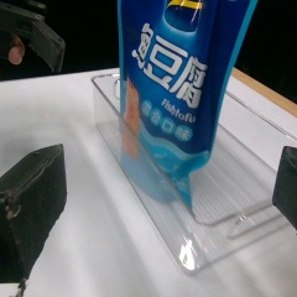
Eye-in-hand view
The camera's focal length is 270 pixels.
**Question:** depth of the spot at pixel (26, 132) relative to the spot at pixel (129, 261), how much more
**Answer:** 5.3 in

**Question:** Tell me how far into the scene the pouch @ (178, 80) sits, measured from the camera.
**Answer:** 8.7 in

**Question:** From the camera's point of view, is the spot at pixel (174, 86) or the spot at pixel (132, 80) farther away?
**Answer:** the spot at pixel (132, 80)

